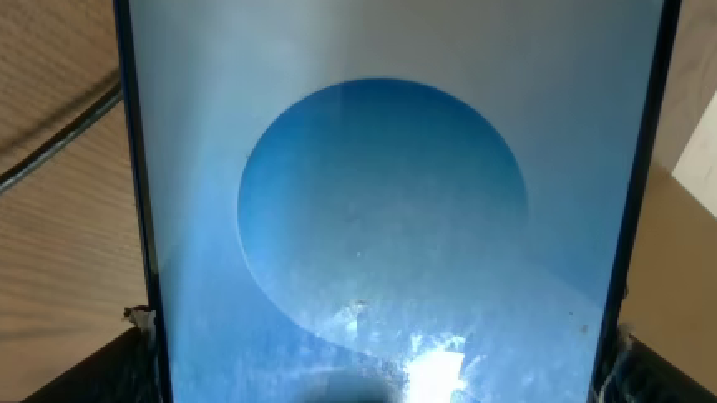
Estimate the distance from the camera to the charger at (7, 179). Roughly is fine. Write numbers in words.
Eighteen centimetres.
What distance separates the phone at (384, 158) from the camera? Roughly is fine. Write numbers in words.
Eight centimetres.
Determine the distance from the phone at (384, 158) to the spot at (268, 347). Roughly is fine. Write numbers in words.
Four centimetres.
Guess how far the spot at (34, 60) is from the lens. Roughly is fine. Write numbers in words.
Sixteen centimetres.
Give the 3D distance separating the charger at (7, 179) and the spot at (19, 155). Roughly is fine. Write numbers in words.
One centimetre.
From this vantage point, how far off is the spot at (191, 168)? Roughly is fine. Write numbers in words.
Eight centimetres.
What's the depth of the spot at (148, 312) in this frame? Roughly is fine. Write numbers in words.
Nine centimetres.
